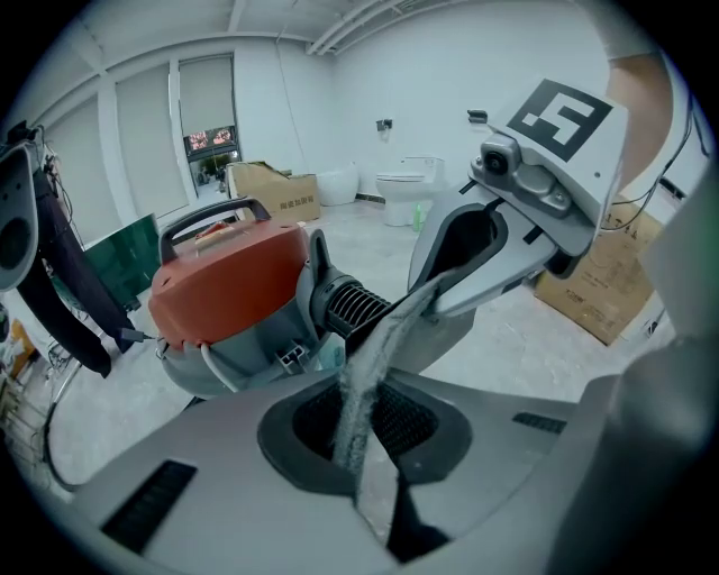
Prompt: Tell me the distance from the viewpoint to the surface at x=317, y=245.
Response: 0.5 feet

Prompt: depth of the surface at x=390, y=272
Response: 2.9 feet

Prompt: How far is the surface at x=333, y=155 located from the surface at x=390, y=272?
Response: 8.5 feet

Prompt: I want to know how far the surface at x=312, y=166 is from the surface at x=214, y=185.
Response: 4.9 feet

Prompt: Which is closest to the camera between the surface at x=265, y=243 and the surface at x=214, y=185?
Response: the surface at x=265, y=243

